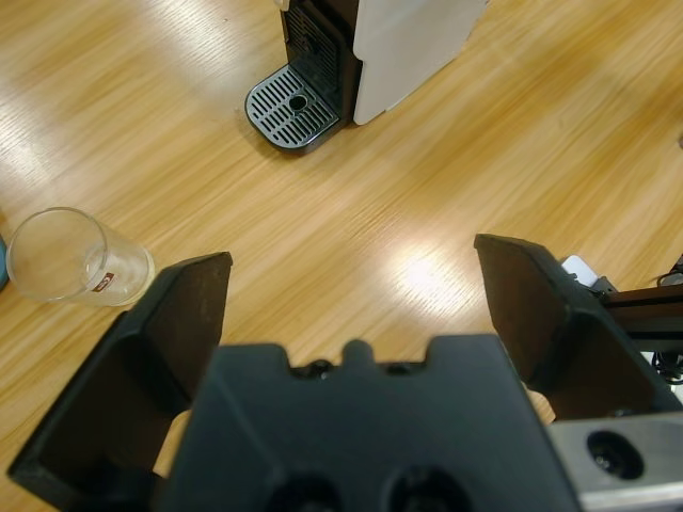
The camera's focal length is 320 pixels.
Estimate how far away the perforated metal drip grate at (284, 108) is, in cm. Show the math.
Actual size ~ 8.2 cm
Edges: (261, 83), (313, 139)
Size in the image = sqrt((313 - 261)**2 + (139 - 83)**2) = 76 px
Distance from the camera = focal length * actual size / size in the image = 320 * 8.2 / 76 = 34.5 cm
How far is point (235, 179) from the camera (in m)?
0.34
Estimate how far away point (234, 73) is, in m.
0.36
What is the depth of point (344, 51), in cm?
25.5
